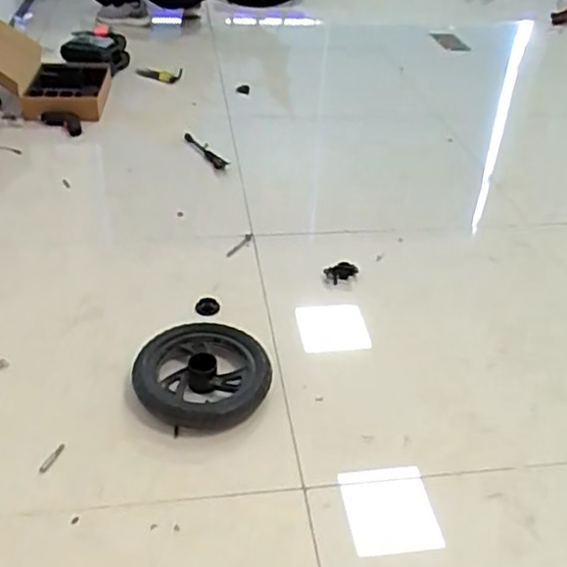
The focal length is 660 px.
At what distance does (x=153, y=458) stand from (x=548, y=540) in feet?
2.278

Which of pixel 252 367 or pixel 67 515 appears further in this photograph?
pixel 252 367

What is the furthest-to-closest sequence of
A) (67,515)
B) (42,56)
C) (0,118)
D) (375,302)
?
(42,56)
(0,118)
(375,302)
(67,515)

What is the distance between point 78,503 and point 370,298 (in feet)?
2.977

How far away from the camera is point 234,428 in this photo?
48.59 inches

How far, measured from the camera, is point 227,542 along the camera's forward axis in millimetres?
1079

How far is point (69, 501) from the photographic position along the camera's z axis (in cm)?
109.4

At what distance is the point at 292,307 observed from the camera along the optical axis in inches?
83.12

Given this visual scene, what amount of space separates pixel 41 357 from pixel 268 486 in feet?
1.769

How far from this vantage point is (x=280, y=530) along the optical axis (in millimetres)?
1099

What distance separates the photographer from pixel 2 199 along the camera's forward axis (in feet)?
6.000

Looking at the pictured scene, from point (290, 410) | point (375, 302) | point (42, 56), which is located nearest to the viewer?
point (290, 410)

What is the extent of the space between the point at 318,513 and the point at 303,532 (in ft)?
0.133

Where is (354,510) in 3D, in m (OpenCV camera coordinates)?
(0.120, 0.381, 1.115)

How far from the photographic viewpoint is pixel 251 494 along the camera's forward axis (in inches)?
44.76

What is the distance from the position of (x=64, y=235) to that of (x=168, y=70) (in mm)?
941

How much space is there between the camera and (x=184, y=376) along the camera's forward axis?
1.301 metres

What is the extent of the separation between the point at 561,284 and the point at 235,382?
940 millimetres

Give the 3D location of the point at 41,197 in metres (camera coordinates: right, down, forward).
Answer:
(-0.703, -0.251, 1.909)

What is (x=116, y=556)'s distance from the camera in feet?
3.386

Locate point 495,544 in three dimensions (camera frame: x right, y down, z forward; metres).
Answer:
(0.354, 0.437, 1.113)

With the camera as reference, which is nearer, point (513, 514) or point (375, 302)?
point (513, 514)
